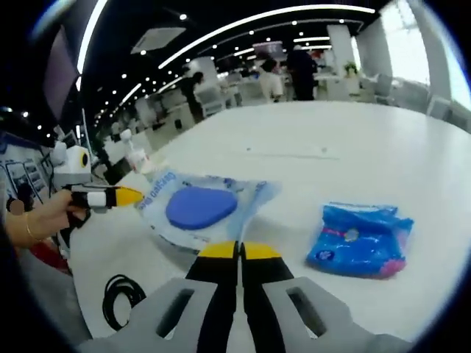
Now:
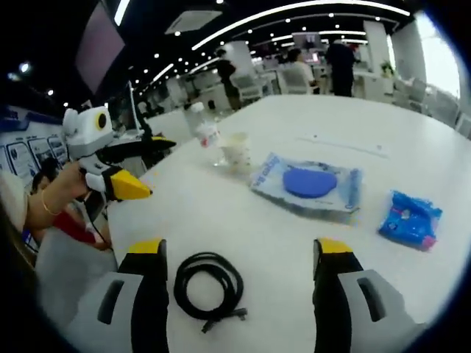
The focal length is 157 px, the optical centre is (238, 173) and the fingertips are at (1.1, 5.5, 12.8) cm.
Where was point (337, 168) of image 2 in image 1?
[244, 183]
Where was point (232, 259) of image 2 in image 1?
[139, 284]
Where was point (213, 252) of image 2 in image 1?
[126, 275]
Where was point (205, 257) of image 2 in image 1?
[121, 280]
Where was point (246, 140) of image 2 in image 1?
[163, 162]
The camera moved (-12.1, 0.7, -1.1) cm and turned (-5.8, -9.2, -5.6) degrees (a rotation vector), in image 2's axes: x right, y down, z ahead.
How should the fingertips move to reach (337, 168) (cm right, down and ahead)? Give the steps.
Same point in image 1: (244, 183)
Lens distortion: too large to triangulate
Depth by eye ~ 26.2 cm
Right of the camera ~ 19.4 cm
Down from the camera ~ -1.2 cm
From the fingertips = (right, down, depth) - fingertips = (19.4, -1.2, 26.2) - (1.1, 5.5, 12.8) = (18.3, -6.7, 13.4) cm
Between the fingers? no
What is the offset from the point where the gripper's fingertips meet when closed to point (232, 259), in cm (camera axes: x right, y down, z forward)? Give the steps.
Same point in image 1: (139, 284)
Lens distortion: too large to triangulate
Depth by eye ~ 20.5 cm
Right of the camera ~ -0.8 cm
Down from the camera ~ 12.7 cm
From the fingertips = (right, down, depth) - fingertips = (-0.8, 12.7, 20.5) - (1.1, 5.5, 12.8) = (-1.9, 7.2, 7.7) cm
Between the fingers? no
